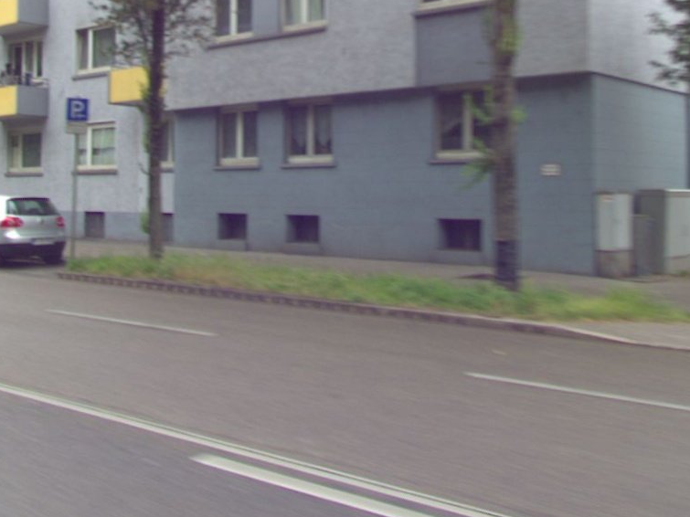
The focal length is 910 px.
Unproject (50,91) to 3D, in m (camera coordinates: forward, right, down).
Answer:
(26.51, -8.85, -4.83)

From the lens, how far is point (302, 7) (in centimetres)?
1877

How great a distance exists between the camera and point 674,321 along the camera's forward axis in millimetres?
11225

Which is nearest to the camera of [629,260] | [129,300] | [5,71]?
[129,300]

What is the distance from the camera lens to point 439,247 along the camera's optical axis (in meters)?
17.2

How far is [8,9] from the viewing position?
25.9m

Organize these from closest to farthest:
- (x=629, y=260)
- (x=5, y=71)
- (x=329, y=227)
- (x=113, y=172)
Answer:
(x=629, y=260), (x=329, y=227), (x=113, y=172), (x=5, y=71)

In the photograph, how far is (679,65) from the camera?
18.1 meters

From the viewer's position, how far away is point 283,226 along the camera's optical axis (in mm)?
19546

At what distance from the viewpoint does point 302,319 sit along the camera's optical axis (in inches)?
481

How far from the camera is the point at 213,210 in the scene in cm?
2083

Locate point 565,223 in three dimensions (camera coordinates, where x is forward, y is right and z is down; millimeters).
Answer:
(15558, 3659, -599)

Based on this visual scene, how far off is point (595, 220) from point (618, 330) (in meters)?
4.96

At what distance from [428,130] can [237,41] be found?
17.7ft

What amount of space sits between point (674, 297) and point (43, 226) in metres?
12.1

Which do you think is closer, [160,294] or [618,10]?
[160,294]

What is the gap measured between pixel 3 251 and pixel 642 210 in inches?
481

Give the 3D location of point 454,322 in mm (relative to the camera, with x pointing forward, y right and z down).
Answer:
(11177, 1298, 732)

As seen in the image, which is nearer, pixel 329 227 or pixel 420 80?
pixel 420 80

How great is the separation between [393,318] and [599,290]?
13.4 ft

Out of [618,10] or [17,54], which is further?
[17,54]

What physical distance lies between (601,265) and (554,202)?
127cm

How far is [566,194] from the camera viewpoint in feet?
50.9
